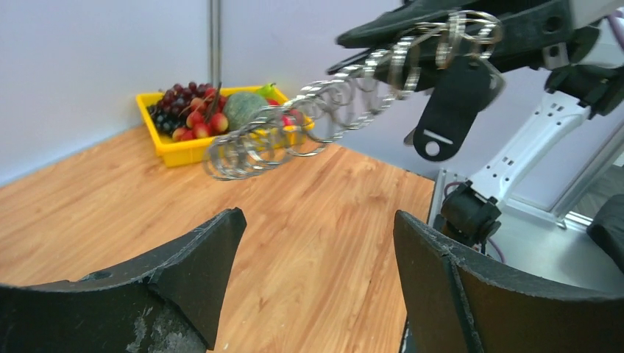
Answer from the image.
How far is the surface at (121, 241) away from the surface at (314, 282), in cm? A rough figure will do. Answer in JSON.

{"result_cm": 31}

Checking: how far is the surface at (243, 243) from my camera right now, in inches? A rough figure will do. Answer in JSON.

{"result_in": 21}

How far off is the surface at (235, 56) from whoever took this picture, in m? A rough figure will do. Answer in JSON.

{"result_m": 0.94}

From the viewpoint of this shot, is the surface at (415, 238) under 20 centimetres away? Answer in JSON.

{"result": true}

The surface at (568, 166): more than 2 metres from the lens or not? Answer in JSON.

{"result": false}

